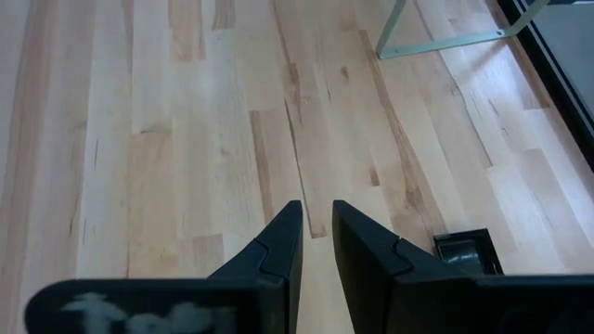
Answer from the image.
The camera depth at point [194, 32] is 38.7 centimetres.
Depth comparison of the small square black plate at [466, 250] and point [493, 14]: the farther is point [493, 14].
Point [493, 14] and point [31, 283] sit about 66.0 centimetres from each other.
Along the camera's viewing axis, point [176, 16] is 39.5 centimetres out.
The depth of point [366, 145] is 35.0 centimetres.
